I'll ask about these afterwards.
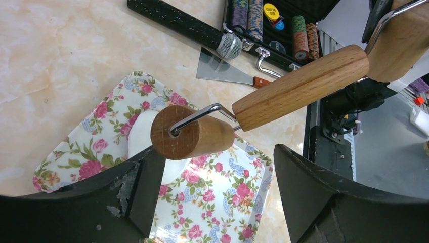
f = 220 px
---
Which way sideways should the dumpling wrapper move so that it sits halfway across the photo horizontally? right
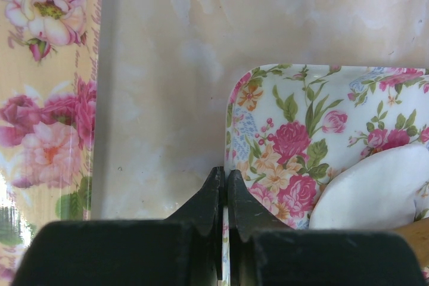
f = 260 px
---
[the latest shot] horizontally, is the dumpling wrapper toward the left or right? right
